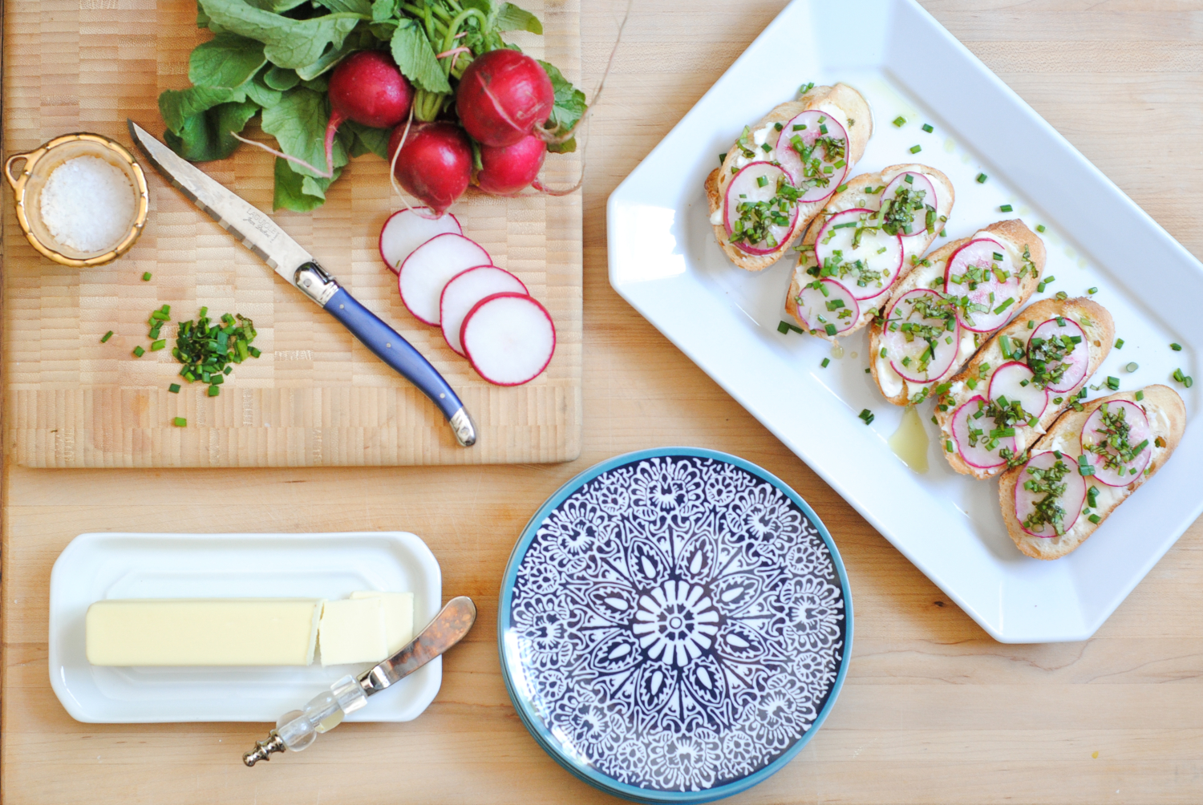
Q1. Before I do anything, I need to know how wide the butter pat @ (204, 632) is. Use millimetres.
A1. 31

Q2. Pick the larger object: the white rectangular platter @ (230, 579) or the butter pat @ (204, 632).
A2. white rectangular platter

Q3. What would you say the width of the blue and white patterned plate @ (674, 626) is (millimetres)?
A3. 176

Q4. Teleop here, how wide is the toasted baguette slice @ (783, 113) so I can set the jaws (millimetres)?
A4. 52

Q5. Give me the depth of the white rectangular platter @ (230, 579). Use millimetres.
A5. 455

